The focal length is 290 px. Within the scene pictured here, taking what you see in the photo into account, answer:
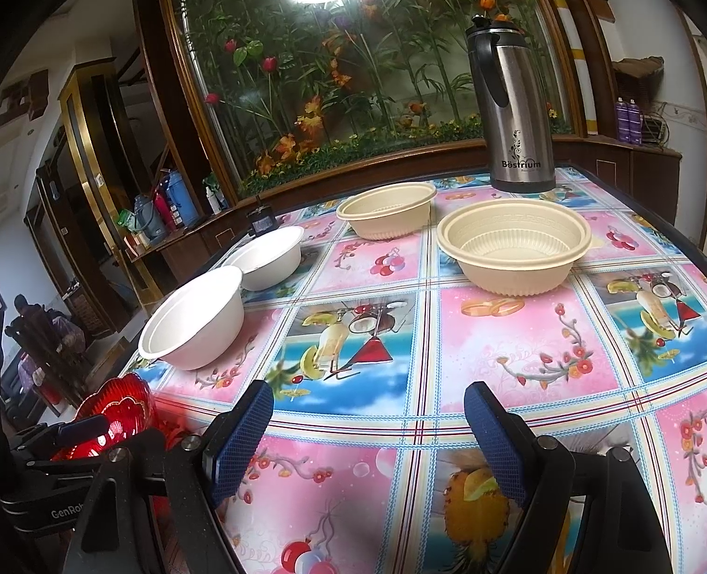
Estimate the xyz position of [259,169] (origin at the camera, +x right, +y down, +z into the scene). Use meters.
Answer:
(-0.499, -0.623, 1.379)

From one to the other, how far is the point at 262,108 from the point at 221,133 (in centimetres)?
28.1

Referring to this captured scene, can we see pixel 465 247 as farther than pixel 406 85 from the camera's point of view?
No

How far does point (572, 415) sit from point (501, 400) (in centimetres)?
4.7

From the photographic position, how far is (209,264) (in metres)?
0.569

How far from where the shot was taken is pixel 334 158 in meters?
1.275

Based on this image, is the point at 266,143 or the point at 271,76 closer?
the point at 271,76

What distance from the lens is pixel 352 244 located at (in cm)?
40.1

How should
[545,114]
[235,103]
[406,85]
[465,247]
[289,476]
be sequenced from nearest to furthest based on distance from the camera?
[289,476], [465,247], [545,114], [406,85], [235,103]

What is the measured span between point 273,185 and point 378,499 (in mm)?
1475

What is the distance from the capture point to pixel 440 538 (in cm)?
9.2

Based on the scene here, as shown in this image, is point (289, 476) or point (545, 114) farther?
point (545, 114)

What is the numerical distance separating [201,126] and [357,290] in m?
1.500

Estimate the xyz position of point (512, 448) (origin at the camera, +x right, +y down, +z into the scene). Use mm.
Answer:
(46, 46, 64)

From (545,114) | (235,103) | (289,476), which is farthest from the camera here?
(235,103)

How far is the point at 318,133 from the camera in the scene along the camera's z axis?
1.209 m

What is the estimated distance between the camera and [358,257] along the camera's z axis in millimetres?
360

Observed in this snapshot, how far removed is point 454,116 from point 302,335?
124.6 centimetres

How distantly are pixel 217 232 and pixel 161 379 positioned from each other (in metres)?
1.363

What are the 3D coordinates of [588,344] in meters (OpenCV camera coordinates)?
(0.163, 0.037, 0.148)

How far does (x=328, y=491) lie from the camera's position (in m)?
0.131

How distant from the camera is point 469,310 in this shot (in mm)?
220

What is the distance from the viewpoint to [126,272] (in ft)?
6.019
